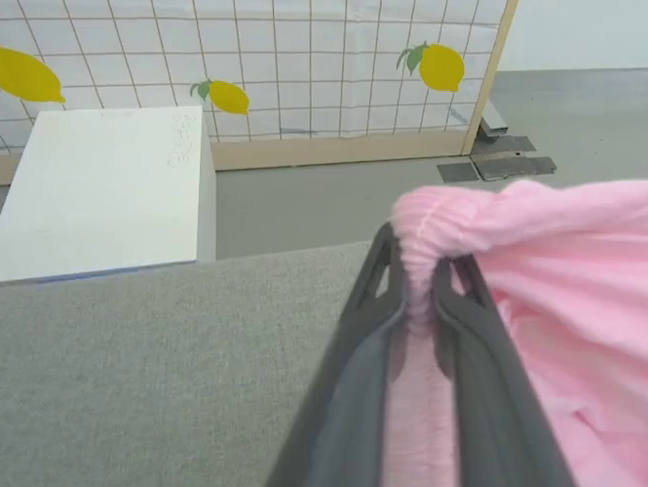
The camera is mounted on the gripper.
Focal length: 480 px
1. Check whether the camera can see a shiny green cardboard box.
nope
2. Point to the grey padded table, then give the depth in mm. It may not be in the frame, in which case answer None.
(23,415), 260 millimetres
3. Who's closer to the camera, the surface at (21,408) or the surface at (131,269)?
the surface at (21,408)
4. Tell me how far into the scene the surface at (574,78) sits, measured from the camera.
~1065 millimetres
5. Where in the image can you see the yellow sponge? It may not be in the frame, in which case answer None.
None
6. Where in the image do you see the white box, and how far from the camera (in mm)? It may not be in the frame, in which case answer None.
(100,190), 641 millimetres
